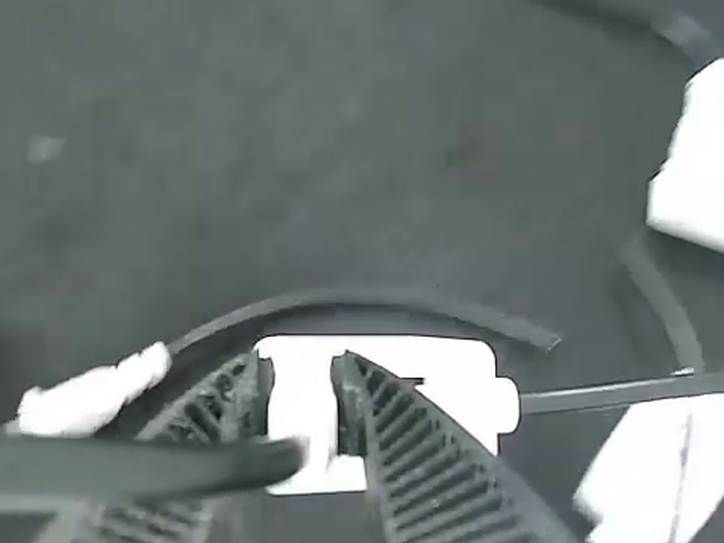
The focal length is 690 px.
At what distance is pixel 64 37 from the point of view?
0.253m

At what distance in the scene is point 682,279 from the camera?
0.809ft

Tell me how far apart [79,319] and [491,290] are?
136 millimetres

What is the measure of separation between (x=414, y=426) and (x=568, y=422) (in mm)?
132

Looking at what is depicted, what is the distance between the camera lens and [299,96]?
255 millimetres

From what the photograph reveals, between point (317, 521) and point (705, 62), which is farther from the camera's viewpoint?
point (705, 62)

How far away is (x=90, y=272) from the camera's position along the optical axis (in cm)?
22.3

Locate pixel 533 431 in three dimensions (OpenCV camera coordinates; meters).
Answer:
(0.055, 0.051, 0.222)

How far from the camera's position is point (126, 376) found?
7.80 inches

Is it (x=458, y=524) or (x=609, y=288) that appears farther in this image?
(x=609, y=288)

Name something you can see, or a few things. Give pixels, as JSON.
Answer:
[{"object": "white block", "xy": [436, 386]}]

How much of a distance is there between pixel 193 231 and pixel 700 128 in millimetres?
181

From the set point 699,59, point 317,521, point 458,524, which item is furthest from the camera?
point 699,59

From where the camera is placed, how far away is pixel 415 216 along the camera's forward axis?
24.4cm

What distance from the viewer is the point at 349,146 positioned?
251 millimetres

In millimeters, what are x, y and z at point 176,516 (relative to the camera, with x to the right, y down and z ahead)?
(-24, 32, 89)

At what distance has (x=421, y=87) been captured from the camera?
0.862 ft

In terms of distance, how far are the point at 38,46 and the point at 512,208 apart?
18.1 cm
